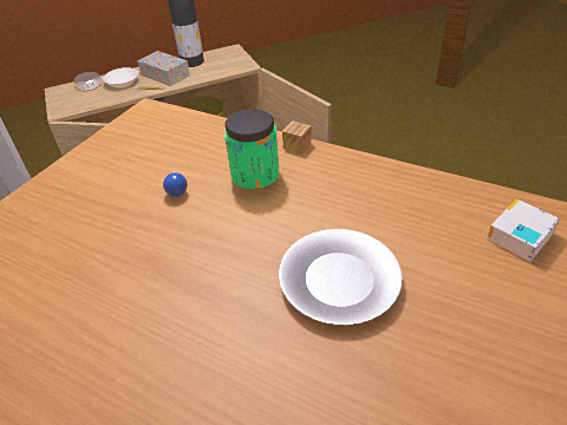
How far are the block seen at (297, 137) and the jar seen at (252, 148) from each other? ~0.135 m
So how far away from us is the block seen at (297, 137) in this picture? That's 0.845 m.
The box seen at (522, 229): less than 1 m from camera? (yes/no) yes
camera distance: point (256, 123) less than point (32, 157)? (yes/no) yes
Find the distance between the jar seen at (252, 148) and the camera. 0.736 m, roughly.
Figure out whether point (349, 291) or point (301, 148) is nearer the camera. Point (349, 291) is closest.
